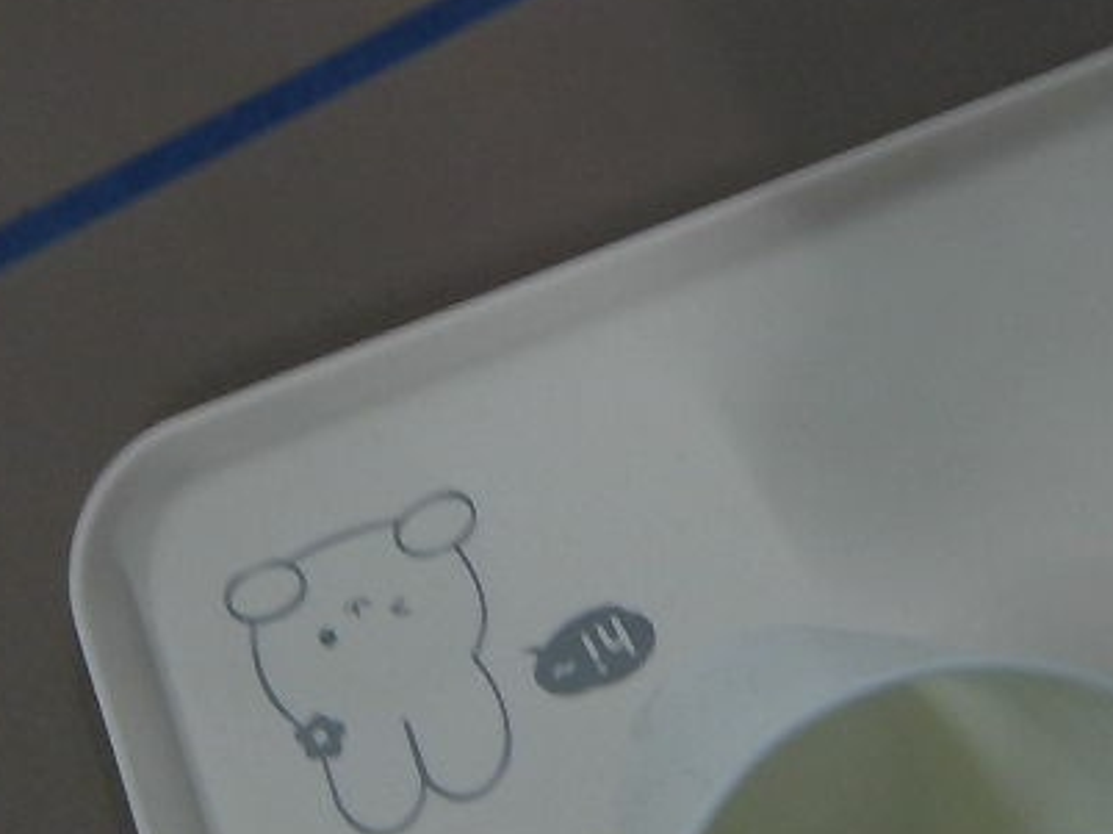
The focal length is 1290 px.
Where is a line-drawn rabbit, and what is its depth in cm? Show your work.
Pixel: (358, 666)
Opposite edges: (341, 533), (453, 798)
Size in the image = √((453 − 341)² + (798 − 533)²) = 288 px
Real size ≈ 6.3 cm
Depth = focal length × real size ÷ size in the image = 1290 × 6.3 ÷ 288 = 28.2 cm
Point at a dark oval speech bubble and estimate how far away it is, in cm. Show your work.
Pixel: (593, 646)
Opposite edges: (534, 666), (653, 631)
Size in the image = √((653 − 534)² + (666 − 631)²) = 124 px
Real size ≈ 2.8 cm
Depth = focal length × real size ÷ size in the image = 1290 × 2.8 ÷ 124 = 29.1 cm
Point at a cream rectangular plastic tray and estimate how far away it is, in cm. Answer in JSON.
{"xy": [981, 361], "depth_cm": 30.0}
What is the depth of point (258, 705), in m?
0.287
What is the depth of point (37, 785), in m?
0.287
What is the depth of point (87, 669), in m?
0.292
